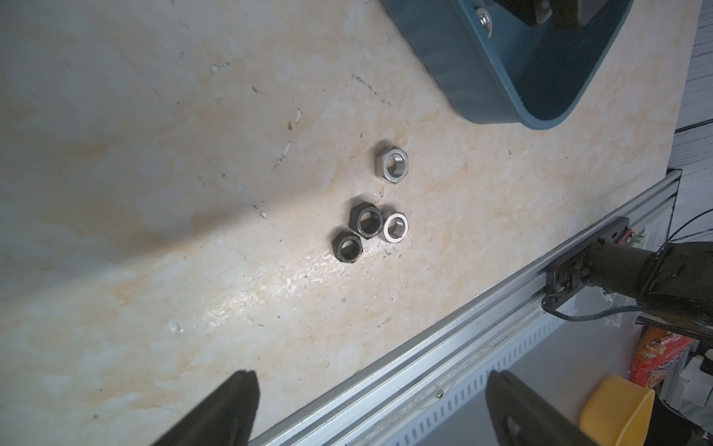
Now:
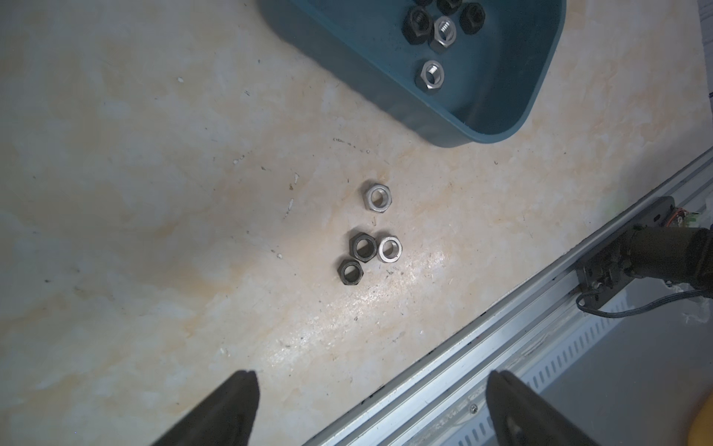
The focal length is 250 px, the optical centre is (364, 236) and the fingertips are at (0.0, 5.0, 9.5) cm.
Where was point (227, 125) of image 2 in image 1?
[208, 8]
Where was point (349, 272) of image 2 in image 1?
[346, 247]
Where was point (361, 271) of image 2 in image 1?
[361, 248]
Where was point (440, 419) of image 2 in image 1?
[409, 403]
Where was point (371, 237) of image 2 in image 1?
[378, 210]
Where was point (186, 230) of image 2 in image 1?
[129, 154]
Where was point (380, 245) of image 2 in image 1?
[386, 221]
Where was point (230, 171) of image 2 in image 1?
[205, 80]
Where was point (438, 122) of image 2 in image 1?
[486, 88]
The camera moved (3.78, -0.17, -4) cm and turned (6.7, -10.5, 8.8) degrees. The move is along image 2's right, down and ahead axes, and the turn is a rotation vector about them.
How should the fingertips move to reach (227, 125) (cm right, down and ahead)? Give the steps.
Same point in image 1: (208, 8)
Lens distortion: small
Without the rotation = (208, 8) rotated by (-6.7, 10.5, -8.8) degrees = (251, 92)
Parallax in y = 92 - 125 = -33 px
Pixels from centre = 92 - 236 = -144 px
Depth = (focal length * move down - pixels from centre * move ahead) / parallax = (250 * (-0.17) - (-144) * (-4)) / (-33) = (-42.5 - 576) / (-33) = -618.5 / (-33) = 18.7 cm
Right of the camera ~ -10.3 cm
Down from the camera ~ -7.8 cm
From the fingertips = (right, down, depth) - fingertips = (-10.3, -7.8, 18.7) - (0.0, 5.0, 9.5) = (-10.3, -12.8, 9.2) cm
Between the fingers? no
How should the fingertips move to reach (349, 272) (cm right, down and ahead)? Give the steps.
Same point in image 1: (346, 247)
Lens distortion: small
Without the rotation = (346, 247) rotated by (-6.7, 10.5, -8.8) degrees = (396, 276)
Parallax in x = 396 - 349 = 47 px
Pixels from centre = 396 - 364 = 32 px
Depth = (focal length * move right - pixels from centre * move ahead) / parallax = (250 * 3.78 - 32 * (-4)) / 47 = (945 - (-128)) / 47 = 1073 / 47 = 22.8 cm
Right of the camera = (x - centre x) * depth / focal length = (349 - 364) * 22.8 / 250 = -1.4 cm
Down from the camera = (y - centre y) * depth / focal length = (272 - 236) * 22.8 / 250 = 3.3 cm
From the fingertips = (right, down, depth) - fingertips = (-1.4, 3.3, 22.8) - (0.0, 5.0, 9.5) = (-1.4, -1.7, 13.3) cm
Between the fingers? no
